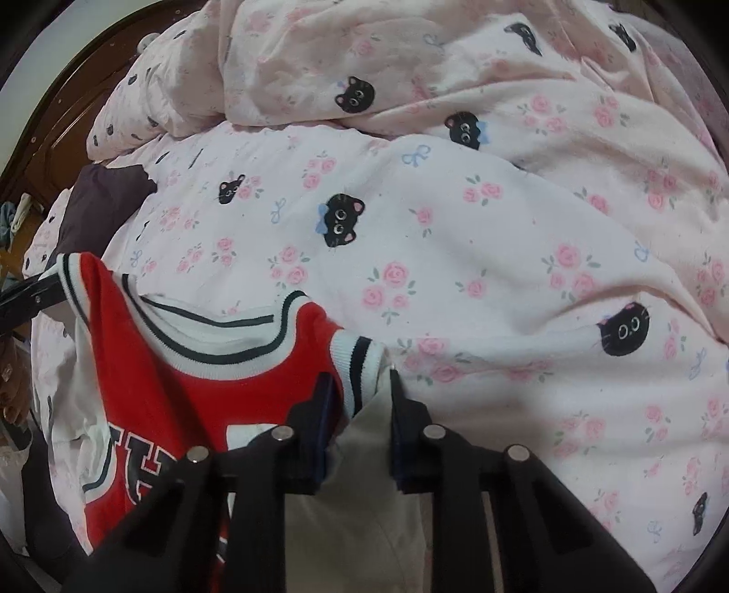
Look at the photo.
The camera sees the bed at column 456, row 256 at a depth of 0.124 metres.
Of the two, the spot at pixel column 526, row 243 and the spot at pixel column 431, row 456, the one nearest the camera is the spot at pixel column 431, row 456.
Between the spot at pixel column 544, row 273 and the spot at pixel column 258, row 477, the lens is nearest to the spot at pixel column 258, row 477.
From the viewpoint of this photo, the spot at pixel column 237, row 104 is 0.206 metres away.
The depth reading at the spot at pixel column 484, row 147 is 0.135 metres.
